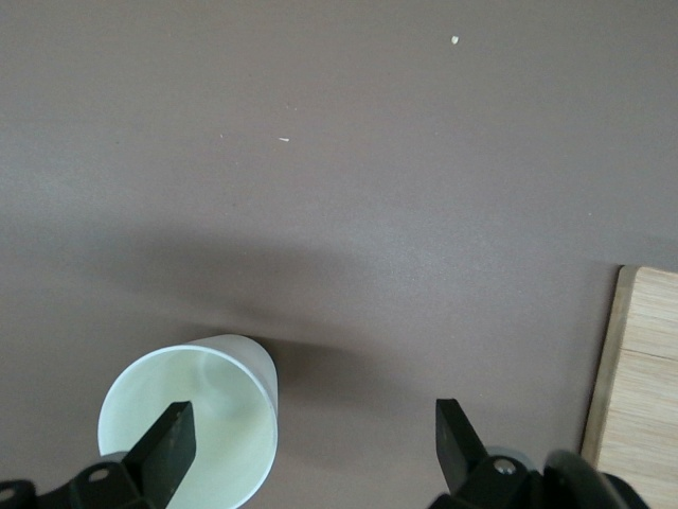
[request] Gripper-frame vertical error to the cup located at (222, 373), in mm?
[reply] Down 24 mm
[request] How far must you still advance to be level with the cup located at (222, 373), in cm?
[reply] 8.9 cm
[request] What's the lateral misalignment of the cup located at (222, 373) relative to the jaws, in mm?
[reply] Left 62 mm
